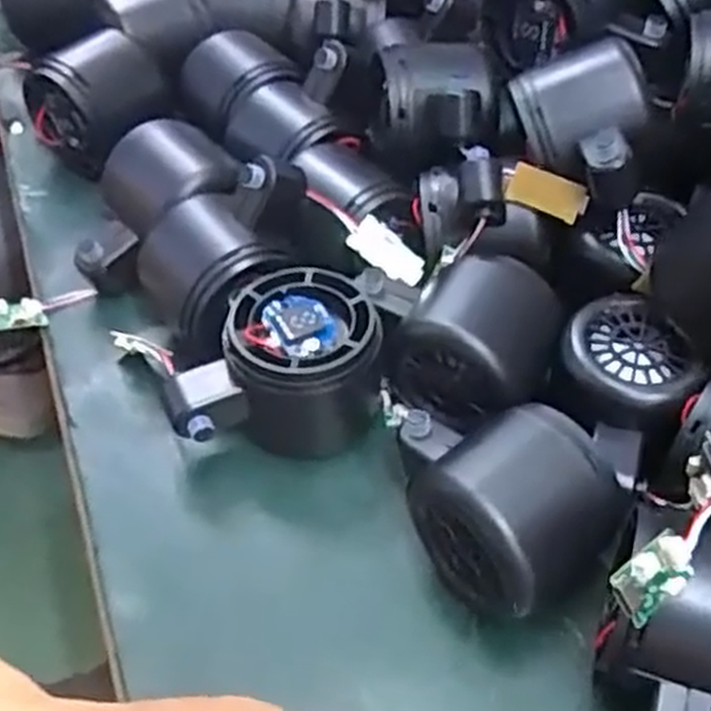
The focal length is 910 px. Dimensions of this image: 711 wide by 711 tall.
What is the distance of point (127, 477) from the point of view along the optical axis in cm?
35.8

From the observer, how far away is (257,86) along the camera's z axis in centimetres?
44.7

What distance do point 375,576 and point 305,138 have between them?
20.0 cm

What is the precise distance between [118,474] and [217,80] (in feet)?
0.700

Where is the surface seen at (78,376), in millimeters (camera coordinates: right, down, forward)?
(-117, 9, 396)

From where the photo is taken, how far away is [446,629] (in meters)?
0.320

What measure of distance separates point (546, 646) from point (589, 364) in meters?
0.101

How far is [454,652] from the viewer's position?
0.315 metres

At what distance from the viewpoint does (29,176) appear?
0.481 metres

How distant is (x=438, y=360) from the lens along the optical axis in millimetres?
342

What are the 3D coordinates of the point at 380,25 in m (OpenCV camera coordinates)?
(0.014, -0.173, 0.481)

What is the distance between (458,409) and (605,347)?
6.1cm

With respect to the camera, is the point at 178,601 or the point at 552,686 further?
the point at 178,601

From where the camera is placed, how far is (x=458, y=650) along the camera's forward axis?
1.032 ft

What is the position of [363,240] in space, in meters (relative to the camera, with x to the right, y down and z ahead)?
(0.004, -0.048, 0.377)

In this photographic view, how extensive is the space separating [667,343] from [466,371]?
0.249 ft

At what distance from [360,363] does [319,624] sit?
96mm

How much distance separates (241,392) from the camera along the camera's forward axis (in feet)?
1.127

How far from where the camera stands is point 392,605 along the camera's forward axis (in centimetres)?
32.9

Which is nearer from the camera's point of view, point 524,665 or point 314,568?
point 524,665
